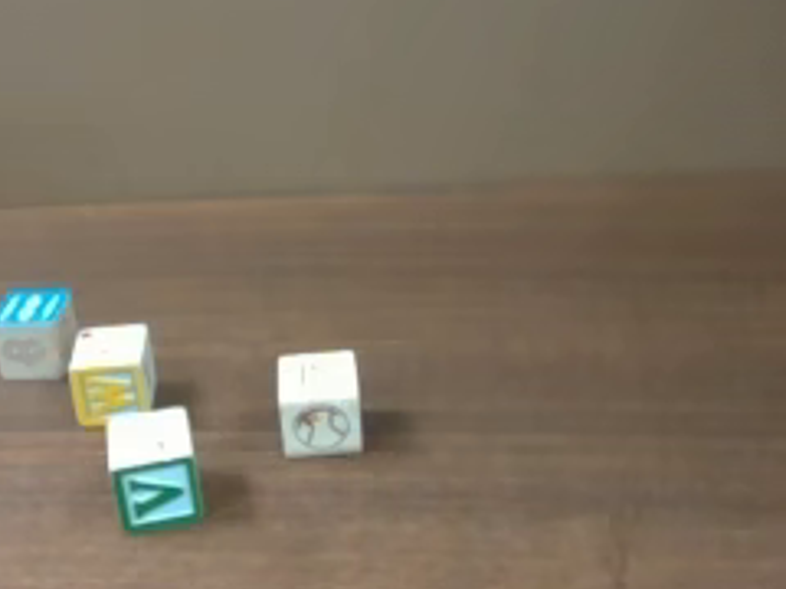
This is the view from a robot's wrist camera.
Is the green-faced cube @ 152,469 skinnier than 0.01 metres? (Y/N) Answer: N.
left or right: which way must the green-faced cube @ 152,469 shift to be centred horizontally in the frame? Answer: right
